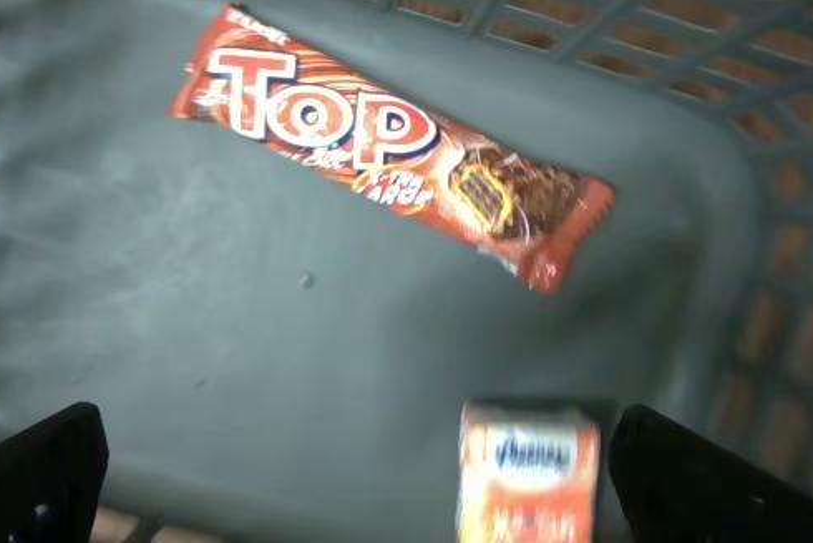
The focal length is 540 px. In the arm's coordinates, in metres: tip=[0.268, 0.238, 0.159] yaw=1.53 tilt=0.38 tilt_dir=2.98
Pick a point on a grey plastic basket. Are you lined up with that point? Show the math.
Grey plastic basket: pixel (135, 269)
Spot straight below the gripper: (336, 298)
Error right in the picture ≈ -0.087 m
Error up in the picture ≈ 0.011 m
Picture right, in the arm's axes = (cos(yaw), sin(yaw)) = (cos(1.53), sin(1.53)) = (0.041, 0.999)
Picture up, in the arm's axes = (-sin(yaw), cos(yaw)) = (-0.999, 0.041)
Move = error right × picture right + error up × picture up = -0.087 × (0.041, 0.999) + 0.011 × (-0.999, 0.041) = (-0.015, -0.086) m
Goal = tip + move = (0.268, 0.238) + (-0.015, -0.086) = (0.253, 0.152) m
Length of the move = √((-0.015)² + (-0.086)²) = 0.087 m
Lined up (within 0.02 m)? 0.087 ≥ 0.02, so no
